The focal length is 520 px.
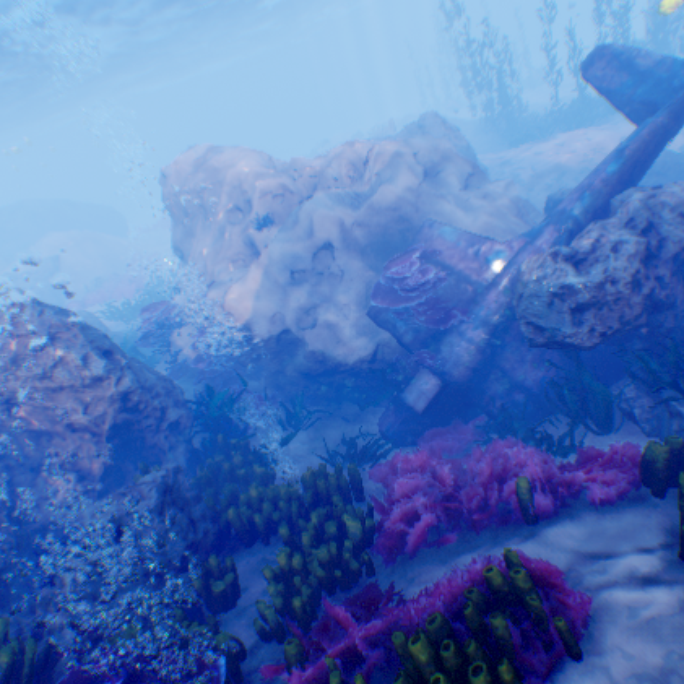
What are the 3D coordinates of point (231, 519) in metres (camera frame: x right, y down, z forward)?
(-1.53, 2.49, 7.28)

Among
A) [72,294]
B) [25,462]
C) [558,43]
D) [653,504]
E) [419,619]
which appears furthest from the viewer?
[558,43]

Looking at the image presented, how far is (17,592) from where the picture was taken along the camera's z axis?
6909 millimetres

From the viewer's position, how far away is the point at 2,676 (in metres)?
4.63

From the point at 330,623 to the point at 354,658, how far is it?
1.61 ft

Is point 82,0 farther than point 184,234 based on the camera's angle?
Yes

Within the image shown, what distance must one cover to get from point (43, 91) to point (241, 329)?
38.6m

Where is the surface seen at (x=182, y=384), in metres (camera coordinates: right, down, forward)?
(-4.19, 1.15, 13.92)

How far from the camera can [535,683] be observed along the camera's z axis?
3631mm

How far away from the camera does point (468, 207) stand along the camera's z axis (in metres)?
12.7

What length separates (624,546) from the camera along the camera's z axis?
15.0 ft

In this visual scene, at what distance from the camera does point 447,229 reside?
11097 mm

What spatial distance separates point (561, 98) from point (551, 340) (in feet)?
103

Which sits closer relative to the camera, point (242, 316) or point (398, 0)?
point (242, 316)

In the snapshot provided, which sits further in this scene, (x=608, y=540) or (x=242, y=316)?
(x=242, y=316)

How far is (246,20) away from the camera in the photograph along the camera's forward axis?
44.5 metres

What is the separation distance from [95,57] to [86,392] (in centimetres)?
3548

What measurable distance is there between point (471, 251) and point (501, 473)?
5439mm

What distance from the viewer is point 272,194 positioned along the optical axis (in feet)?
50.0

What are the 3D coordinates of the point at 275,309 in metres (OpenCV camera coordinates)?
(-1.55, -0.75, 12.42)

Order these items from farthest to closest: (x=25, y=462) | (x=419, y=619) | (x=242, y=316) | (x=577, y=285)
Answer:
(x=242, y=316), (x=25, y=462), (x=577, y=285), (x=419, y=619)

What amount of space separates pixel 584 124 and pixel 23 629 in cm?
2822

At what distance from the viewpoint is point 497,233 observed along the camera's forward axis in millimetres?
11968
